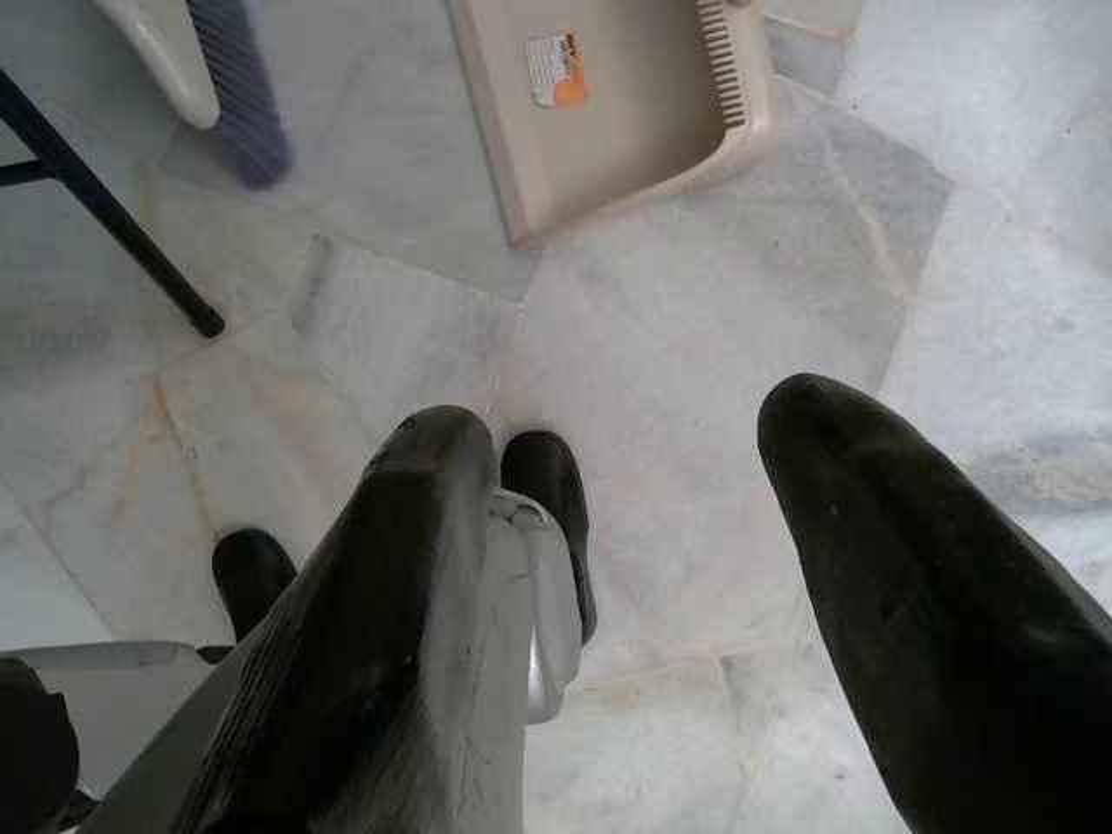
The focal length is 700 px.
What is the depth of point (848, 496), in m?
0.076
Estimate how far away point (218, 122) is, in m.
0.560
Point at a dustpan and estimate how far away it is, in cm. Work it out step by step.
Pixel: (615, 105)
Edge pixels: (479, 124), (767, 49)
Apparent size = sqrt((767 - 479)**2 + (124 - 49)**2) = 298 px
Physical size ~ 24.5 cm
Depth = focal length * physical size / apparent size = 700 * 24.5 / 298 = 57.6 cm
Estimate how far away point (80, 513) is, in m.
0.651
